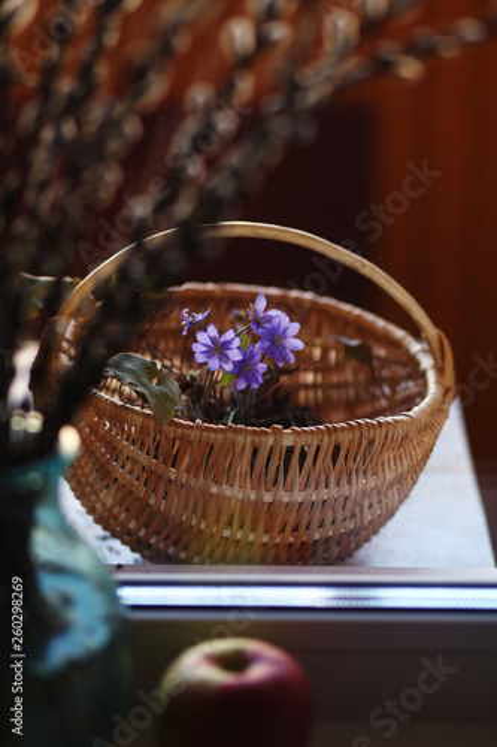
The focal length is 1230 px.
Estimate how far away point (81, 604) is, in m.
0.548
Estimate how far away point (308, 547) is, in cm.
72.2
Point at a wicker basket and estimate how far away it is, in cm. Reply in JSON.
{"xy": [272, 462], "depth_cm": 69.6}
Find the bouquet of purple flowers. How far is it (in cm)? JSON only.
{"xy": [224, 371], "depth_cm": 79.5}
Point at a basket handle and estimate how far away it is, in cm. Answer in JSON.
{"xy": [303, 242], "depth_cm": 79.6}
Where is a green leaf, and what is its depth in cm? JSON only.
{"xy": [145, 383], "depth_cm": 70.8}
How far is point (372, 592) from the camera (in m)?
0.664
